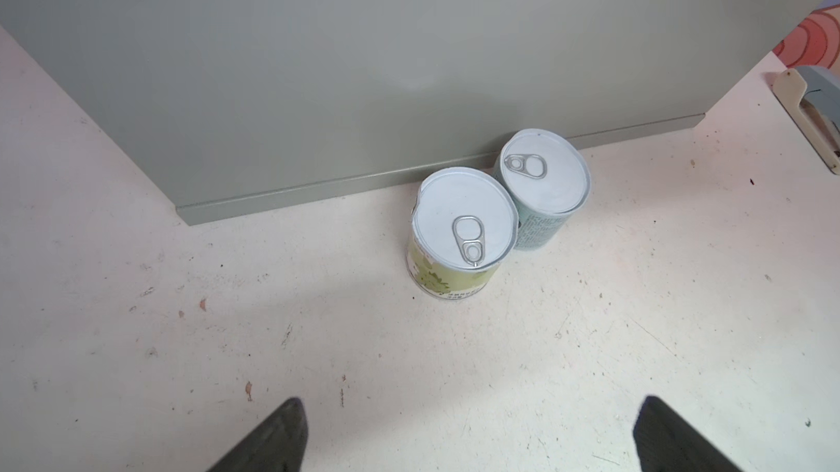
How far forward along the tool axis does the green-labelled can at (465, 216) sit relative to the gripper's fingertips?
0.153 m

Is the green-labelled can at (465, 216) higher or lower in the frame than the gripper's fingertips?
higher

